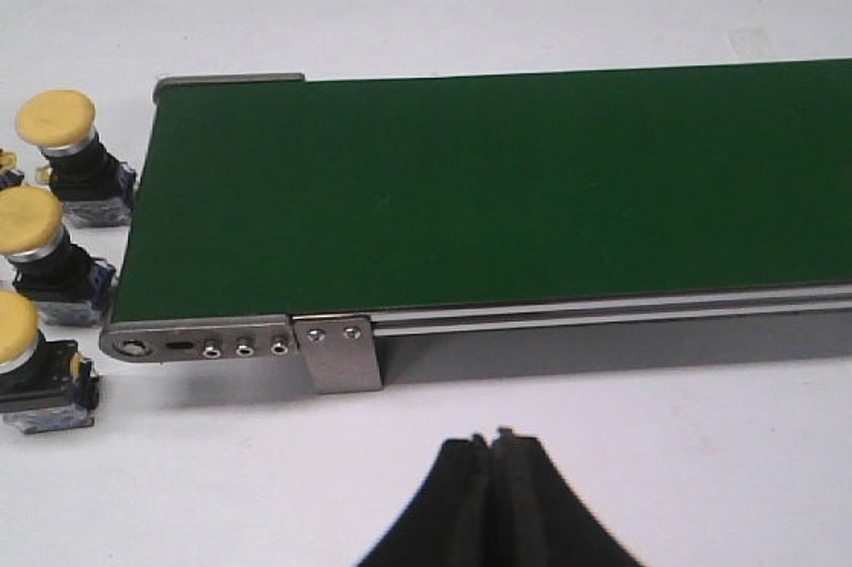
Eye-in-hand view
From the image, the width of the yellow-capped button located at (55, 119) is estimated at 4 centimetres.
